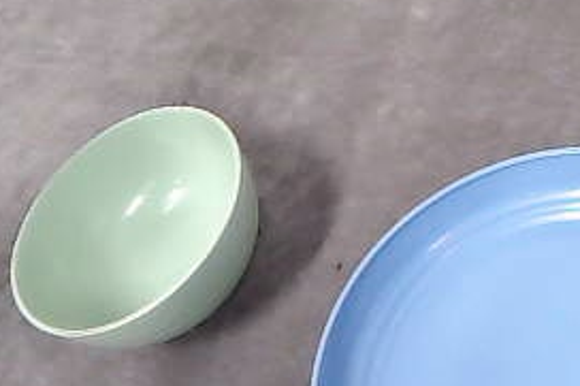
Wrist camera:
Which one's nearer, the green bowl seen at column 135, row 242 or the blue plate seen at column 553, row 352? the blue plate
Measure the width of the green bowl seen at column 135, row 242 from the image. about 13.4 centimetres
